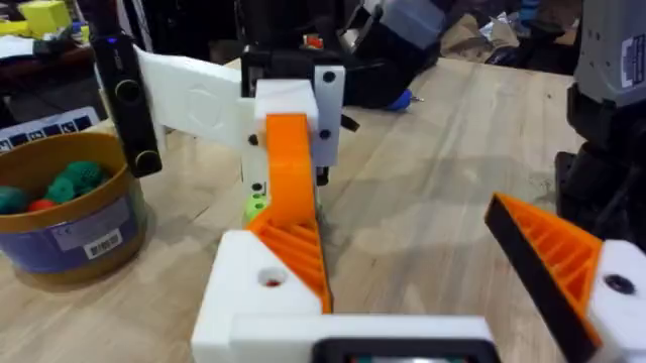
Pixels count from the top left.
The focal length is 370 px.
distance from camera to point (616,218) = 392 mm
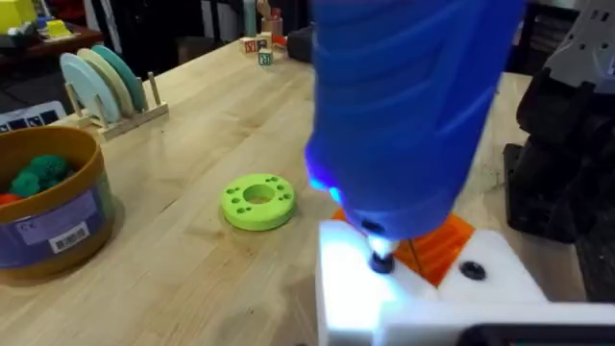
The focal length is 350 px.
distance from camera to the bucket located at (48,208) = 293 mm
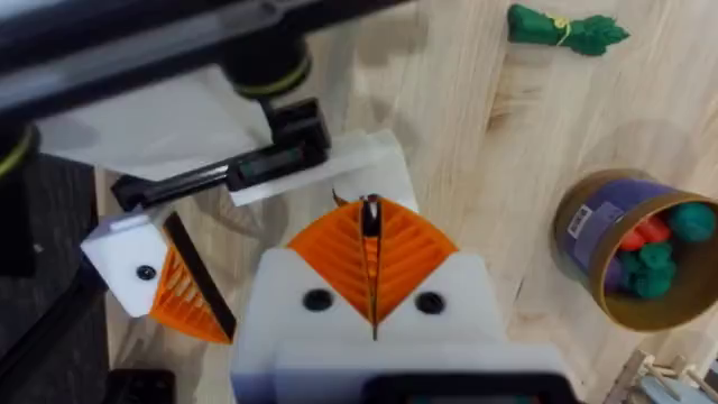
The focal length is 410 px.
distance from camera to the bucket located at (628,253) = 416 mm
